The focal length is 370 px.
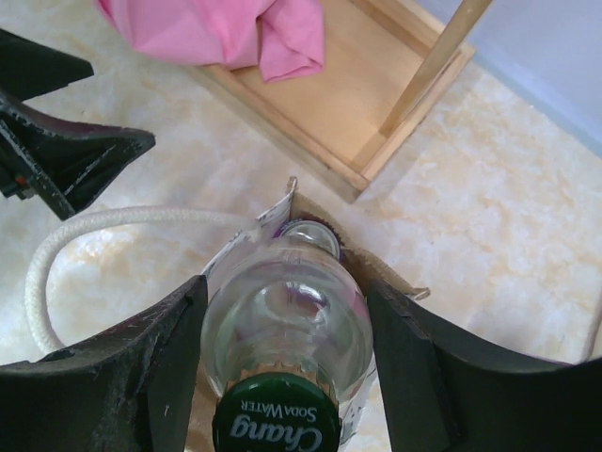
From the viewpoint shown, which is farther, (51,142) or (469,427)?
(51,142)

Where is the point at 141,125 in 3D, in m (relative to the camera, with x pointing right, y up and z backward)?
(-0.189, 0.123, -0.435)

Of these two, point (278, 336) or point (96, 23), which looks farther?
point (96, 23)

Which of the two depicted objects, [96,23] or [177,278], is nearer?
[177,278]

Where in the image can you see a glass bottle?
[285, 329]

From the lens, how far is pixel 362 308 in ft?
0.437

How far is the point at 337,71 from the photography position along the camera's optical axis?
0.464m

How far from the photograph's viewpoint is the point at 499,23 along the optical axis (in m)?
0.469

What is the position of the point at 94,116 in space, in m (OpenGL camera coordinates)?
(-0.244, 0.134, -0.432)

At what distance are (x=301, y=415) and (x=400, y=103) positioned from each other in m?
0.359

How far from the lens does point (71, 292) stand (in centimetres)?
39.4

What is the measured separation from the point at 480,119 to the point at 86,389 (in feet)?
1.729

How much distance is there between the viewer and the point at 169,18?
0.361 metres

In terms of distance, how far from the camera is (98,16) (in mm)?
456

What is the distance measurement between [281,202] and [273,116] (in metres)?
0.158

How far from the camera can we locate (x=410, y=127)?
1.335ft

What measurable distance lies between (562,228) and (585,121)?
0.156m

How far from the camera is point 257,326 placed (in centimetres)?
11.8
